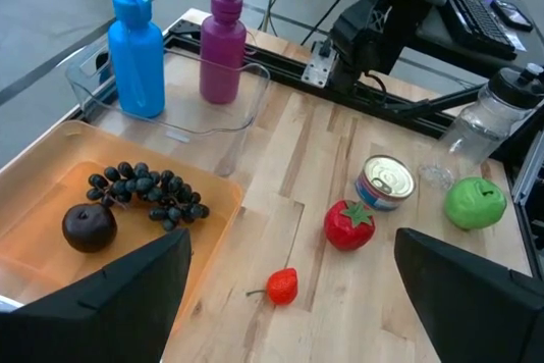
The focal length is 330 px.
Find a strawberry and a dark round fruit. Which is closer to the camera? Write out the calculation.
Strawberry: pixel (349, 228), depth: about 41.9 cm
Dark round fruit: pixel (90, 226), depth: about 35.9 cm
Comparison: 35.9 < 41.9
Closer to the camera: dark round fruit
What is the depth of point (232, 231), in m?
0.447
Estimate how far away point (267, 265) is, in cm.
42.5
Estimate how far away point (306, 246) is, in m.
0.455
